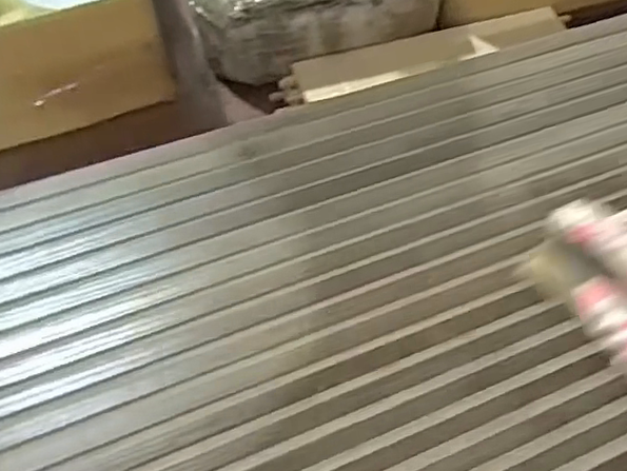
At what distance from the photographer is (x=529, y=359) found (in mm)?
376

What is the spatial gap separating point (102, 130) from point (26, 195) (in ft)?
0.592

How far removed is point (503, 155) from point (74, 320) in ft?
1.039

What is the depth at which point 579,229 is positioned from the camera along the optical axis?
1.223 feet

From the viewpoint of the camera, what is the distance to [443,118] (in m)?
0.499

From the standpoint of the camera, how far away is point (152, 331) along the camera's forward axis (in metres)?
0.409

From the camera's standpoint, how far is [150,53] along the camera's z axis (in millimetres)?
567

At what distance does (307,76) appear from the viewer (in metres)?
0.736

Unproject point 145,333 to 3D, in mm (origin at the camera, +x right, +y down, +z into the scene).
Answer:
(-102, 60, 410)

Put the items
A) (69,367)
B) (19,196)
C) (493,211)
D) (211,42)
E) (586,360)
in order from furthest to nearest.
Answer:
(211,42) → (19,196) → (493,211) → (69,367) → (586,360)

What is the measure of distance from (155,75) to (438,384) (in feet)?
1.212

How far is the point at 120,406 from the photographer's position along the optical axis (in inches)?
15.35

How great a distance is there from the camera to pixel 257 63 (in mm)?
606

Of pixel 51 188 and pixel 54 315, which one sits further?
pixel 51 188

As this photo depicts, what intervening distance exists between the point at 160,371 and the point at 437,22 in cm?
43.4

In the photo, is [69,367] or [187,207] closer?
[69,367]

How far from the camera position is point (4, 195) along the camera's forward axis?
1.600 ft

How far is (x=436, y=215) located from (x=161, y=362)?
7.91 inches

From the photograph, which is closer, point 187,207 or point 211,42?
point 187,207

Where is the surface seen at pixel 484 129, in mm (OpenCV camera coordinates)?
(133, -83, 490)

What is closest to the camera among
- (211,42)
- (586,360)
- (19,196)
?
(586,360)

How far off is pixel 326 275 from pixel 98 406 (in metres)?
0.154

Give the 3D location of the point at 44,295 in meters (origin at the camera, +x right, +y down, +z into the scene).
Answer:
(-0.169, 0.038, 0.430)
